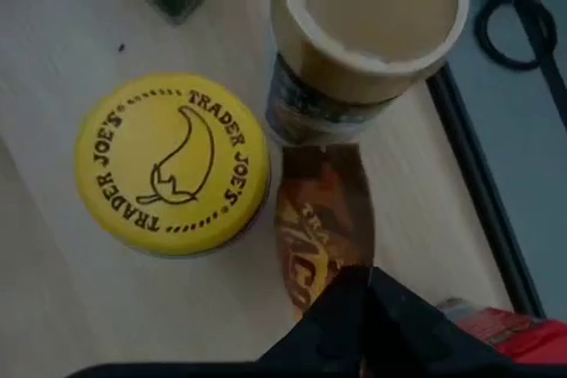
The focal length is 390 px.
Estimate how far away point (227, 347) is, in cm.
20.0
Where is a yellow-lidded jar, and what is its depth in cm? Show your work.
Pixel: (173, 162)
Edge pixels: (74, 164), (269, 164)
Apparent size = 269 - 74 = 195 px
Actual size ≈ 4.7 cm
Depth = focal length * actual size / apparent size = 390 * 4.7 / 195 = 9.4 cm
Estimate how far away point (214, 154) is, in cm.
9.8
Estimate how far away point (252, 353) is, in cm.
20.3
